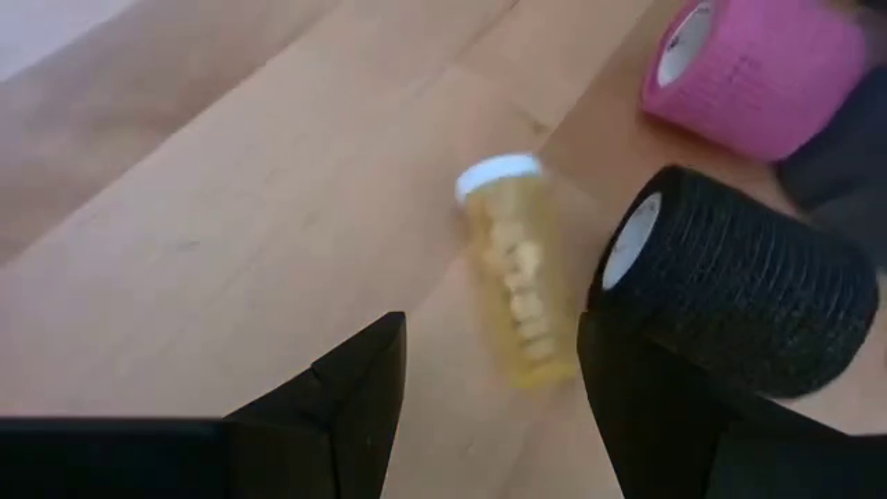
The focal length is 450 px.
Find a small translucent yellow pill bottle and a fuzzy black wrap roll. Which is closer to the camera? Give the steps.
Small translucent yellow pill bottle: pixel (516, 286), depth ≈ 14.0 cm
Fuzzy black wrap roll: pixel (721, 272), depth ≈ 11.6 cm
Comparison: 11.6 < 14.0
Answer: fuzzy black wrap roll
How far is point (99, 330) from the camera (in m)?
0.12
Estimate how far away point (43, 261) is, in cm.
12.1
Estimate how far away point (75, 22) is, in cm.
14.9
